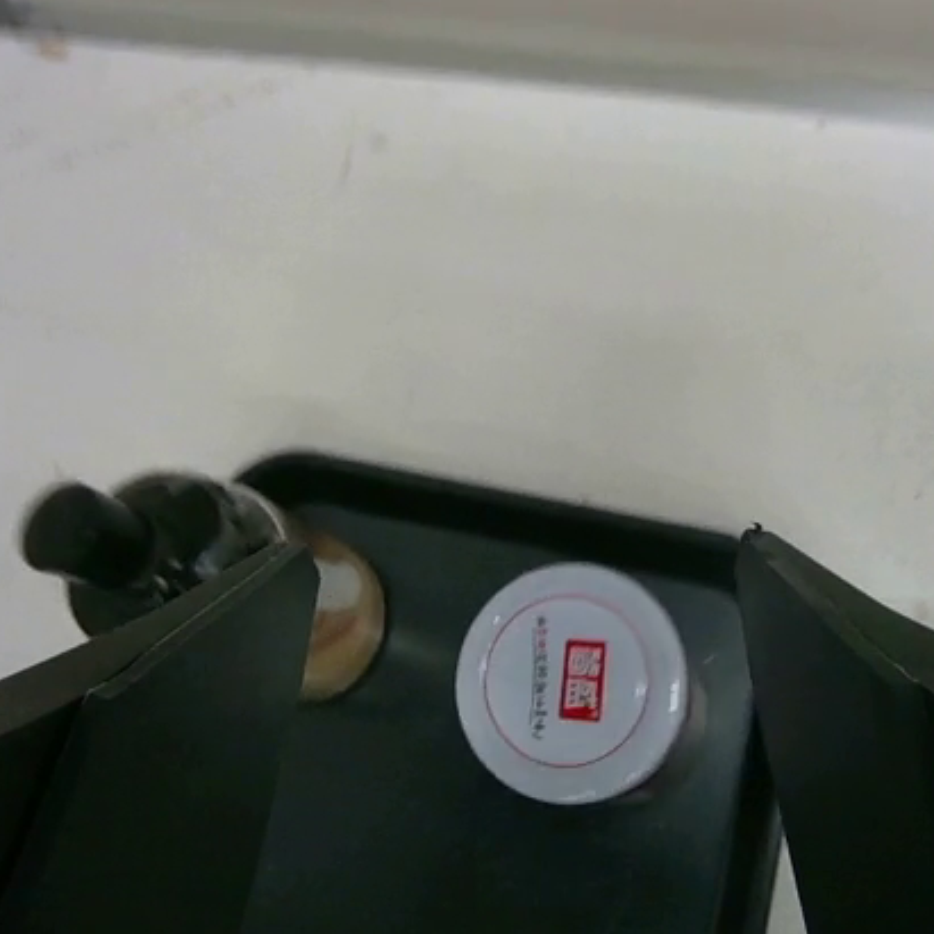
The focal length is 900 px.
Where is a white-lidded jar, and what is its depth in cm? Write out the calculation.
Position in the image: (573, 685)
Edges: (574, 564), (574, 803)
Span in pixels = 803 - 564 = 239 px
Physical span ≈ 6.1 cm
Depth = focal length * physical span / span in pixels = 900 * 6.1 / 239 = 23.0 cm
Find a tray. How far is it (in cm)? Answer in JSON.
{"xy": [405, 866], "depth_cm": 31.5}
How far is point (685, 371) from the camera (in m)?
0.37
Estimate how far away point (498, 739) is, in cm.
23.1
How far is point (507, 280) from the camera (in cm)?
40.1
